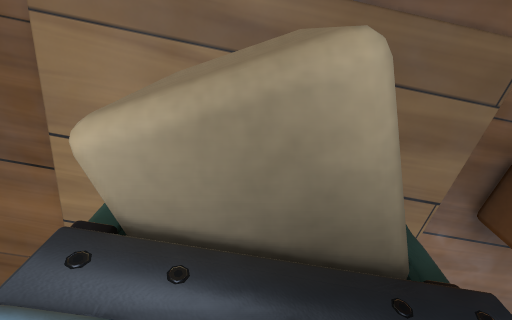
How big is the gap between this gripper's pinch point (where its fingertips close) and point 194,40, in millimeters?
121

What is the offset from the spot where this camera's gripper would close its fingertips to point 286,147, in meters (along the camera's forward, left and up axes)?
(-0.094, -0.001, 0.010)

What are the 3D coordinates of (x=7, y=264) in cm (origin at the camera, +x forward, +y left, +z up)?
(31.9, 30.1, -12.7)

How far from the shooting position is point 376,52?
0.167 feet

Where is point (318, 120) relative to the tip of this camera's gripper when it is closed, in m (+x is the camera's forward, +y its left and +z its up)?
(-0.097, -0.007, 0.015)

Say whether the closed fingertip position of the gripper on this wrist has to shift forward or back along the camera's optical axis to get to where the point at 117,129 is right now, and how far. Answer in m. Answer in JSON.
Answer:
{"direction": "back", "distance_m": 0.094}

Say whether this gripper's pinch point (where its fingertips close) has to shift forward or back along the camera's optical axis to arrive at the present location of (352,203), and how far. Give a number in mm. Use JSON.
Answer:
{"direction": "back", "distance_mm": 88}

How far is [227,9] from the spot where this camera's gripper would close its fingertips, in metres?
0.125

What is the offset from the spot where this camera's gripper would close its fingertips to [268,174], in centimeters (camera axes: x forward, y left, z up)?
(-9.1, 0.3, 0.4)

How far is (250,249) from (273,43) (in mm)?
64

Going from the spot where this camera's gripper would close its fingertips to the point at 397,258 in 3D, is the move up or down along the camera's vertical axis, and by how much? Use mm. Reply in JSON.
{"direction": "down", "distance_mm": 20}

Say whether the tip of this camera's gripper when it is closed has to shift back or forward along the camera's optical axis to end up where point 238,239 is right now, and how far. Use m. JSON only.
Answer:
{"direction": "back", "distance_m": 0.082}

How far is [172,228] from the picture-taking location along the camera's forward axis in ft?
0.228

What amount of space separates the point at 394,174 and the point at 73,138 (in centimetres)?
7.6

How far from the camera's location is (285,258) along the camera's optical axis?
0.241 feet

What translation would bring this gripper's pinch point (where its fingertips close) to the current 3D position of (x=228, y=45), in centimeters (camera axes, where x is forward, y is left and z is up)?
(4.9, 2.7, 9.5)

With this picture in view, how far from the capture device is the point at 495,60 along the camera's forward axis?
0.202 metres

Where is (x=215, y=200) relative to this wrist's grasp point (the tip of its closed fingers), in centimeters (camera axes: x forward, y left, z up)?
(-8.7, 1.6, -0.3)

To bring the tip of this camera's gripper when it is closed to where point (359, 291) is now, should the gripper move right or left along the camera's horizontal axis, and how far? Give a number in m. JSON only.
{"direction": "right", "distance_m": 0.018}

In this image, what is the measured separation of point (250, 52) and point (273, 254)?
6.0 centimetres
